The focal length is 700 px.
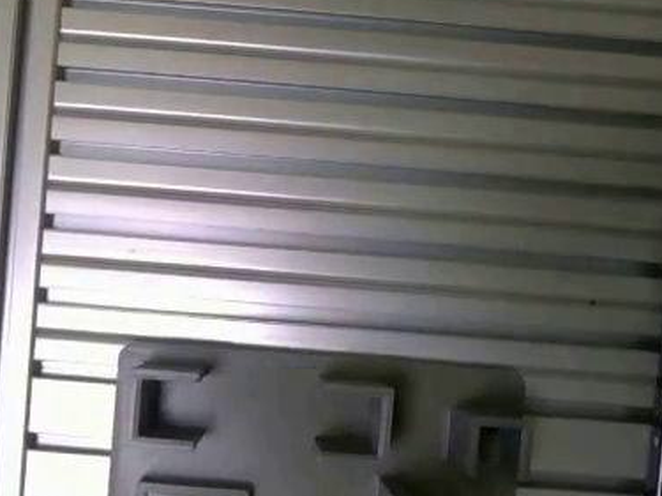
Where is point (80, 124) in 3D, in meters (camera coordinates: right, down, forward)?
(-0.134, -0.066, 0.370)

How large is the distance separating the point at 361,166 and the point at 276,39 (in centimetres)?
8.1

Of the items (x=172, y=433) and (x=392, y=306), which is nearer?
(x=172, y=433)

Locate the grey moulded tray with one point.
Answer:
(278,454)

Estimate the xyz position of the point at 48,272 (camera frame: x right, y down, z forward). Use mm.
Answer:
(-151, 13, 362)

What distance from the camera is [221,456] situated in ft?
1.168

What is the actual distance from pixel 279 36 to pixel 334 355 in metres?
0.173

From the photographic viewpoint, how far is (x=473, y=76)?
0.391m

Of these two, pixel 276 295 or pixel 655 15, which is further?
pixel 655 15

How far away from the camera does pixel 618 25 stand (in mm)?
400

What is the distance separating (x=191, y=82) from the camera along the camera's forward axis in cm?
38.0

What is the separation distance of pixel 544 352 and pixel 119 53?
27.9cm

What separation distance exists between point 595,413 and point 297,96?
23.5cm

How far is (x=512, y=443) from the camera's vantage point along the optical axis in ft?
1.130

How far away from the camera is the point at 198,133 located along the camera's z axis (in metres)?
0.376

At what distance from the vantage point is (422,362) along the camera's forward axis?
0.376m

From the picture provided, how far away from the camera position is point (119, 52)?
37.5 cm

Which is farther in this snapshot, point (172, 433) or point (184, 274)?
point (184, 274)
